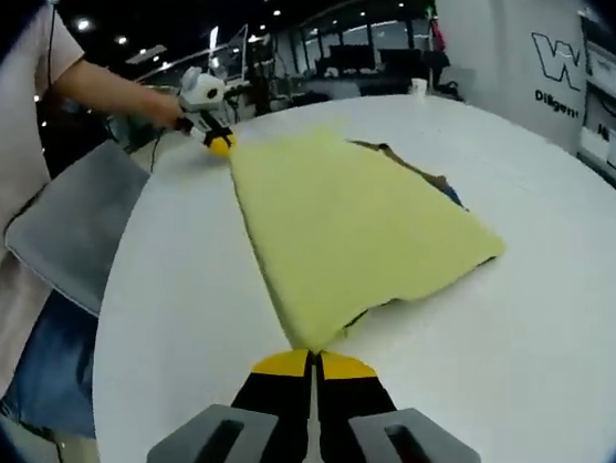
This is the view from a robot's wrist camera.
The template at 414,166 or the garment at 347,227, which one's closer?

The garment

Along the viewing direction, how far away is the point at 410,122? Answer in centimeters.

47.7 cm

how far away is the point at 410,115 from the camera in this shot
Answer in centimeters.

53.0 cm

By how much does the camera's distance to the point at 315,54 exceed its distance to the point at 302,110? Answer in centimeters.

409.2 cm

